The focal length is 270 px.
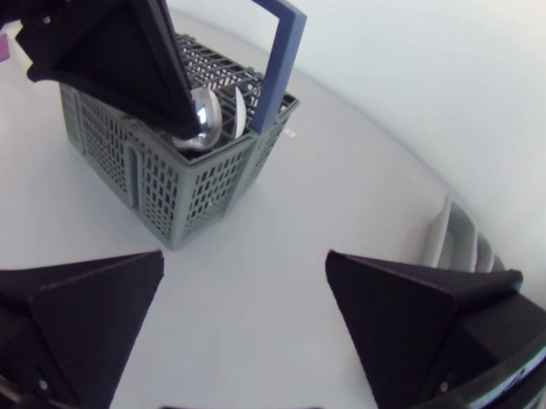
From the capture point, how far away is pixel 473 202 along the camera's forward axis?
554mm

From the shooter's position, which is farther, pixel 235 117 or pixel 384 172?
pixel 384 172

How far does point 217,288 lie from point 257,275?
0.141 feet

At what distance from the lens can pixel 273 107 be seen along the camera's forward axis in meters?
0.174

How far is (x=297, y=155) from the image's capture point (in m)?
0.387

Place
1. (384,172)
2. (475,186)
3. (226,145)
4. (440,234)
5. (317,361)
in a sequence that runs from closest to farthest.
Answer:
(226,145), (317,361), (440,234), (384,172), (475,186)

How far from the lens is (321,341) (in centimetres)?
23.3

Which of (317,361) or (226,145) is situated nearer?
(226,145)

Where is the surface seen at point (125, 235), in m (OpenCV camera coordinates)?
(-0.138, 0.031, 0.221)

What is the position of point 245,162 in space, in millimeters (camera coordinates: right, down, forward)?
(-22, -33, 206)

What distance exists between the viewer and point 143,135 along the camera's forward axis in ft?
0.480

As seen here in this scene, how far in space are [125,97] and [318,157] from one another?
13.50 inches

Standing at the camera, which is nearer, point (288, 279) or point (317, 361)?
point (317, 361)

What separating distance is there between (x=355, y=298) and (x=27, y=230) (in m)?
0.278

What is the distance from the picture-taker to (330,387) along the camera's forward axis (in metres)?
0.205

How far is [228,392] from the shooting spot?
176 mm

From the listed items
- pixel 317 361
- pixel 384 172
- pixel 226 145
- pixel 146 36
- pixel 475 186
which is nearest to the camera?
pixel 146 36

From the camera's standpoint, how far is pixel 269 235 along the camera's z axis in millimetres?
285

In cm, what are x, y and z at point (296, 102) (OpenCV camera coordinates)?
(2.3, -9.5, 23.4)

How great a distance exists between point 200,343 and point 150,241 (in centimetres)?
10.5

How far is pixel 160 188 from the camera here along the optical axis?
17.5 centimetres

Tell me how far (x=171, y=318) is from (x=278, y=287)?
106 millimetres

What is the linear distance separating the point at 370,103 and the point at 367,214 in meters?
0.348
